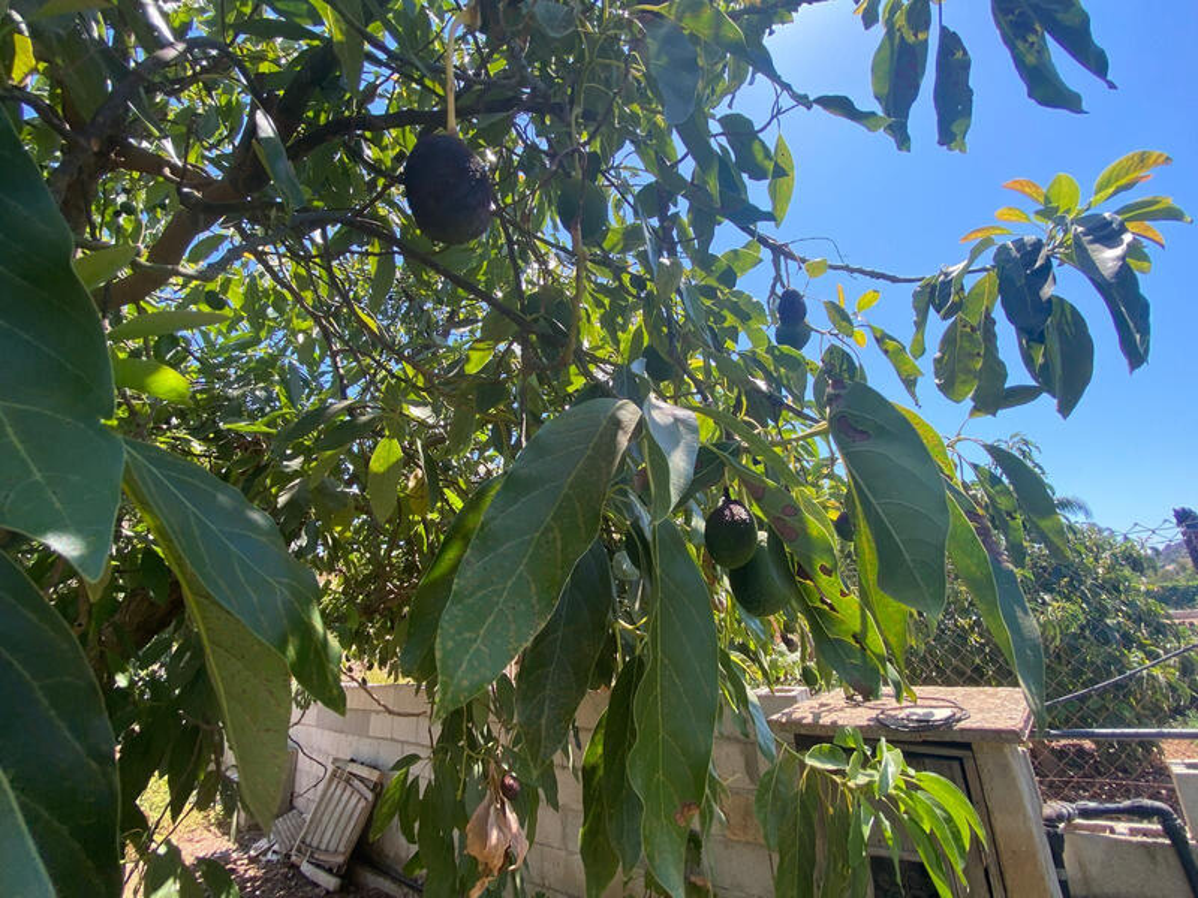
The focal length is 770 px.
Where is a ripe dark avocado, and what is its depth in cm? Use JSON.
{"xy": [448, 189], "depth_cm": 71.2}
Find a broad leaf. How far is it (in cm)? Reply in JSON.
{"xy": [530, 544], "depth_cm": 41.4}
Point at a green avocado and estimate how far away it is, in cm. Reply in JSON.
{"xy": [764, 579], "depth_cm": 63.6}
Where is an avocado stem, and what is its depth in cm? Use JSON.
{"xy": [449, 77], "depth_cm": 65.4}
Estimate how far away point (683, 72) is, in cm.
63.5
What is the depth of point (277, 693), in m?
0.428
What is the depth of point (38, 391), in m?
0.308
